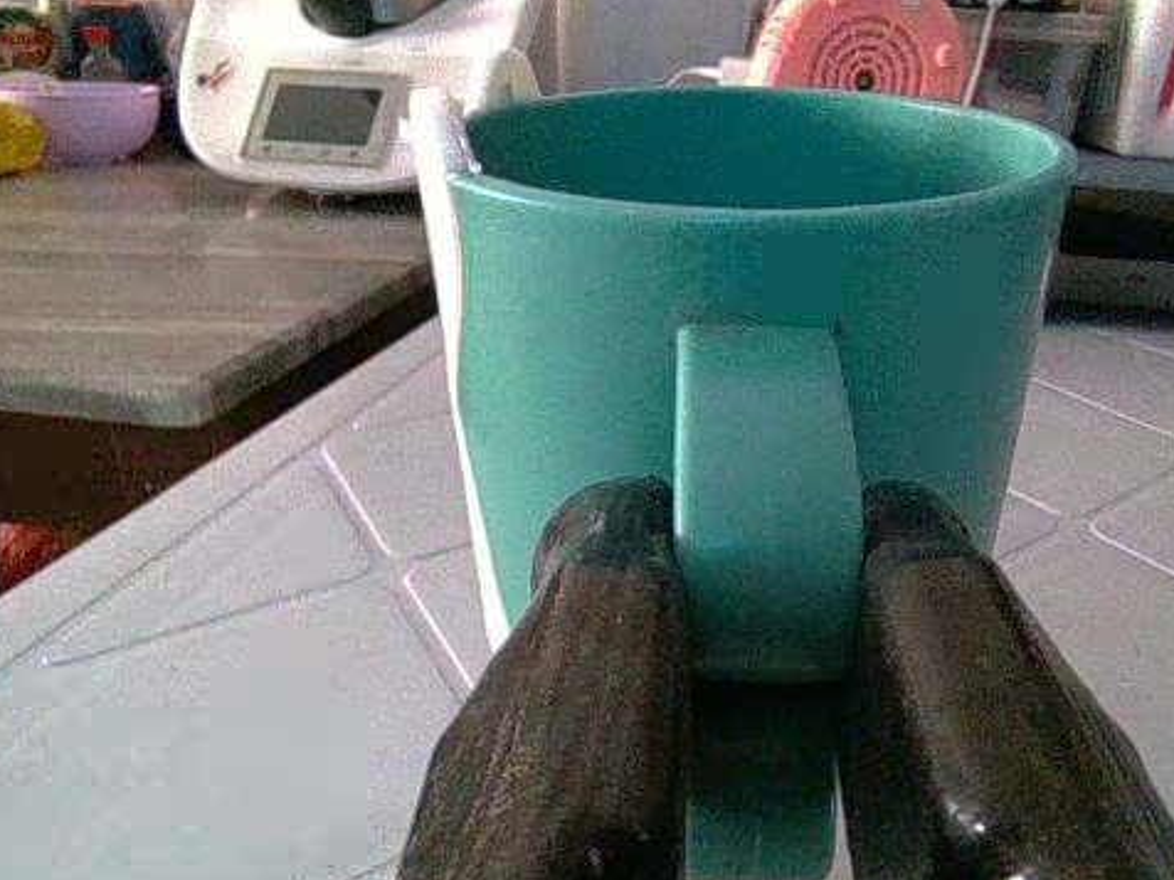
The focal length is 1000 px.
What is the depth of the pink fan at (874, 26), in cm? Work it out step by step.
Real span ≈ 11.4 cm
Opposite edges: (770, 18), (959, 34)
Apparent span = √((959 − 770)² + (34 − 18)²) = 190 px
Depth = focal length × real span / apparent span = 1000 × 11.4 / 190 = 60.0 cm
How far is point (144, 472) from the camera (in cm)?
46.4
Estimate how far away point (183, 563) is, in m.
0.29
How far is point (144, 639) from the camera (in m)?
0.26
